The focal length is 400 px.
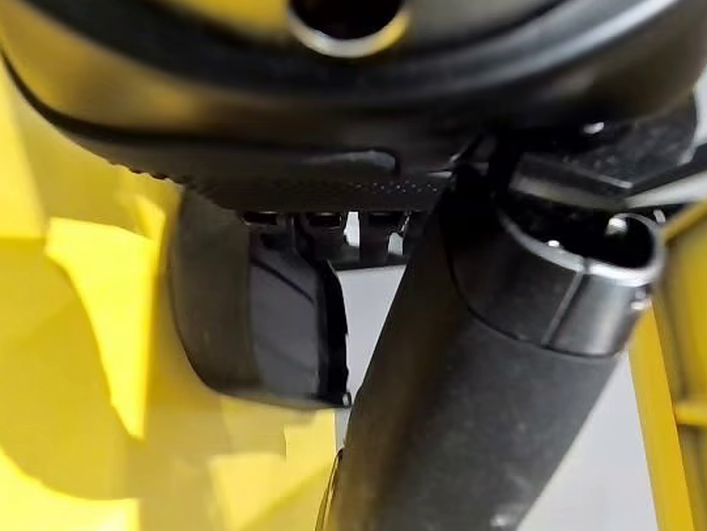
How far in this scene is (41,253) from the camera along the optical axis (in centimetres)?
12.1

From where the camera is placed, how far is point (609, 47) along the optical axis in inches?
1.77

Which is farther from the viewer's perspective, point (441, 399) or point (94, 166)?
point (94, 166)

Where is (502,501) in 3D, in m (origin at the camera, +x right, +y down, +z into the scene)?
(0.025, 0.040, 0.064)

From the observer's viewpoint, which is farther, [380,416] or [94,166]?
[94,166]

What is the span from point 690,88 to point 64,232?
0.519 ft

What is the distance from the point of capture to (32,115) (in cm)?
12.3

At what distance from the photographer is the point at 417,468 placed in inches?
2.61

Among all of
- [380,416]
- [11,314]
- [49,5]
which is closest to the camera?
[49,5]

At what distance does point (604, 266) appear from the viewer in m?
0.049

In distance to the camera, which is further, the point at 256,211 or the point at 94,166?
the point at 94,166

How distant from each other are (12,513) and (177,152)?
0.368ft

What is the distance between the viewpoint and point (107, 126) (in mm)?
58

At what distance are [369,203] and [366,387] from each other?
0.035 meters

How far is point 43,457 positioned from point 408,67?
13.9 centimetres

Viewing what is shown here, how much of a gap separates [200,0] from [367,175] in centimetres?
3.0

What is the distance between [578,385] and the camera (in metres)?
0.054

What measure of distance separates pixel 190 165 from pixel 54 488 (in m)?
0.114

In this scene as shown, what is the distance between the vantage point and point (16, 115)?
11.8cm

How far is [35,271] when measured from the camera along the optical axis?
0.119m

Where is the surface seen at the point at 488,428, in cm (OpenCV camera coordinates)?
(2.1, 2.5, 6.1)

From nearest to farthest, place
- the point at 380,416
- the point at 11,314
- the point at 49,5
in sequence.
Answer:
1. the point at 49,5
2. the point at 380,416
3. the point at 11,314

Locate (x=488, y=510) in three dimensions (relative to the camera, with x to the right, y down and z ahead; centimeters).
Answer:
(2.3, 4.2, 6.6)
